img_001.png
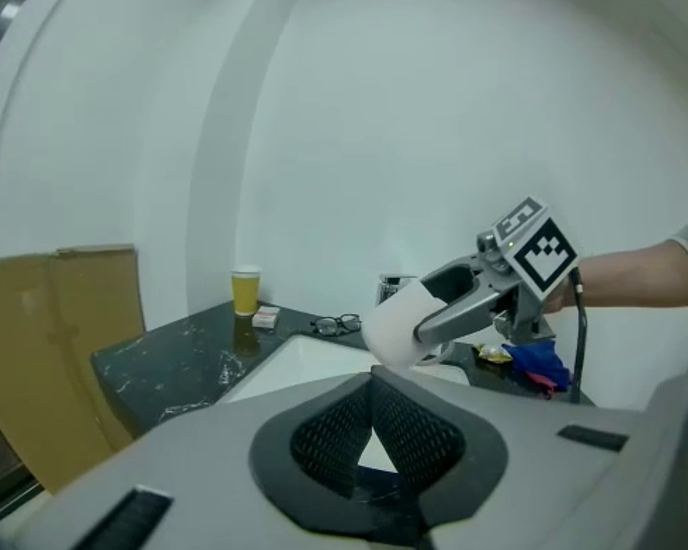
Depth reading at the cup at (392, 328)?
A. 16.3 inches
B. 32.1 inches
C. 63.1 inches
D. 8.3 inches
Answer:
D.
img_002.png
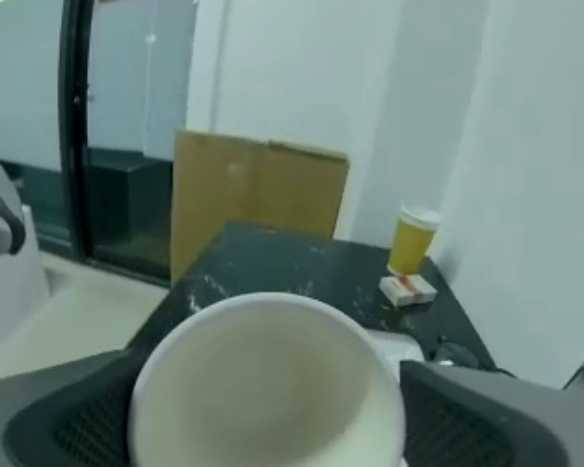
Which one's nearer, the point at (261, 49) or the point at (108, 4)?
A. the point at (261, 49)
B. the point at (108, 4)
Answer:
A.
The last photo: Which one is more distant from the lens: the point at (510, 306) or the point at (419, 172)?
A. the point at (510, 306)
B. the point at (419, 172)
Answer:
B.
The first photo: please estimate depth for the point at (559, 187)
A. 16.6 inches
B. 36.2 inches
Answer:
A.
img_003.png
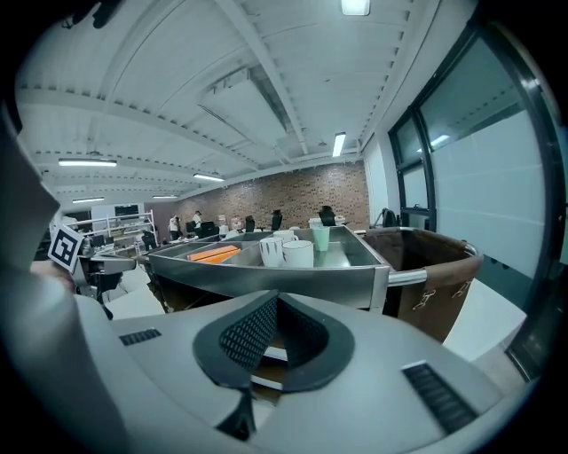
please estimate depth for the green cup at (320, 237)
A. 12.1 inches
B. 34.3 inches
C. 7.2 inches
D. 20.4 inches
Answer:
D.
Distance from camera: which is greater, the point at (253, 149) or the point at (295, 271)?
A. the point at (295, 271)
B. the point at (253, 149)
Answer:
B.
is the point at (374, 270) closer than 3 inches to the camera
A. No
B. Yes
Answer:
A.
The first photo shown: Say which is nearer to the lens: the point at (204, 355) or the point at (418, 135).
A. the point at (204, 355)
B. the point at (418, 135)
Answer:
A.
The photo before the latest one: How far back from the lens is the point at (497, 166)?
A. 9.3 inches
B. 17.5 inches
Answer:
B.
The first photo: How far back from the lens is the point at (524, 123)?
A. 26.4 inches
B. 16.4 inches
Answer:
B.
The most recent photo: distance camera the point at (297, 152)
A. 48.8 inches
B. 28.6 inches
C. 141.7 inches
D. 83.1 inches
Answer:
C.
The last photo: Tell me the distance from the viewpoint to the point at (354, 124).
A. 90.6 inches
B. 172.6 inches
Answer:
A.
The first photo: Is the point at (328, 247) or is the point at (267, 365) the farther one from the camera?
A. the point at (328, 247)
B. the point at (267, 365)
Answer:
A.
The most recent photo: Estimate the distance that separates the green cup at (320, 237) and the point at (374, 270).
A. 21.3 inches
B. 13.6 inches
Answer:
B.
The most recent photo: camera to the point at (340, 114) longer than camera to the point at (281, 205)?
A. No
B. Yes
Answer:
A.
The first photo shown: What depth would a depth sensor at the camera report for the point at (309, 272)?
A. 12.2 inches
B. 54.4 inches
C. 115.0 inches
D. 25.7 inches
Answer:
D.
